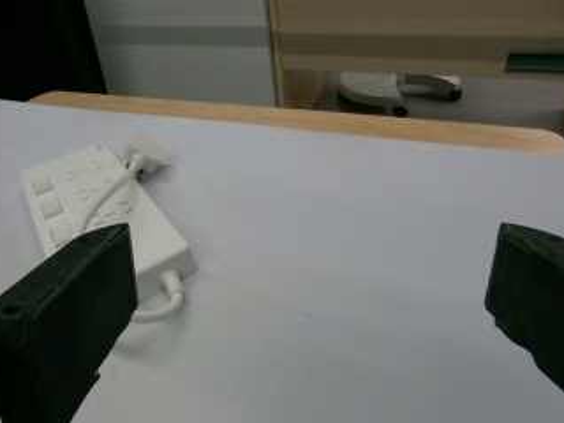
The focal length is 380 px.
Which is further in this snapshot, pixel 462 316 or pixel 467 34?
pixel 467 34

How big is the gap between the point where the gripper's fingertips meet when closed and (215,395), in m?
0.133

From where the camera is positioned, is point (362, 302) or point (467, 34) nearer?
point (362, 302)

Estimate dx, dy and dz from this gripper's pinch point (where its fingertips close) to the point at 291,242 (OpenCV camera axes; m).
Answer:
(0.000, 0.017, 0.177)

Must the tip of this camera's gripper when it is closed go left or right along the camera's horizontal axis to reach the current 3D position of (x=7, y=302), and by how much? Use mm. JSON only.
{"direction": "left", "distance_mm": 51}

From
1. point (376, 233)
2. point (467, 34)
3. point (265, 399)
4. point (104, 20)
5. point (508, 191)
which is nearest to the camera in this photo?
point (265, 399)

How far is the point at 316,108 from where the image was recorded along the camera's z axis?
189.6cm

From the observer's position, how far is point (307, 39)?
1393 millimetres

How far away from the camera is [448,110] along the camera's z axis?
5.787ft

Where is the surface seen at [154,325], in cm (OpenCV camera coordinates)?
(-8.1, 7.2, 24.0)

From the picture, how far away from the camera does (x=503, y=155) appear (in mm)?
359

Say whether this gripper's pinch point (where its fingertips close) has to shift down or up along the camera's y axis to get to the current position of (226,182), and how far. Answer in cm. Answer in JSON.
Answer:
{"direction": "up", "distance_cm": 3.4}

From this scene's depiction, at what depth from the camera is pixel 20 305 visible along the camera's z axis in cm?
6.0

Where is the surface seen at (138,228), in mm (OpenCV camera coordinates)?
(-105, 12, 279)

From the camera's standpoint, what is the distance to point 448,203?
1.017 ft

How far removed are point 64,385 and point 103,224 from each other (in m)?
0.241

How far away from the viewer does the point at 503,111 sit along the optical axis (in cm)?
170.9

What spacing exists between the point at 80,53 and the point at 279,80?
2.473 ft

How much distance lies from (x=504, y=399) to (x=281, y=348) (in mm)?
115

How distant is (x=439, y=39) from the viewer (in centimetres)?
126.1

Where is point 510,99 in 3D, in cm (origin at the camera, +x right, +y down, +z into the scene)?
(106.9, -52.5, 179.9)

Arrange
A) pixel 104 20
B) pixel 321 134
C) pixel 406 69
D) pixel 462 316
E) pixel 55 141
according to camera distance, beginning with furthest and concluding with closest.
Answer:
pixel 104 20
pixel 406 69
pixel 55 141
pixel 321 134
pixel 462 316

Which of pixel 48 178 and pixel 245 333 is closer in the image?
pixel 245 333

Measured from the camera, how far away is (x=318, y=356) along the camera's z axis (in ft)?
0.703

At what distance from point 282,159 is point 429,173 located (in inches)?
5.46

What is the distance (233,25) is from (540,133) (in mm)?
1269

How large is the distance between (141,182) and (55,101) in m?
0.391
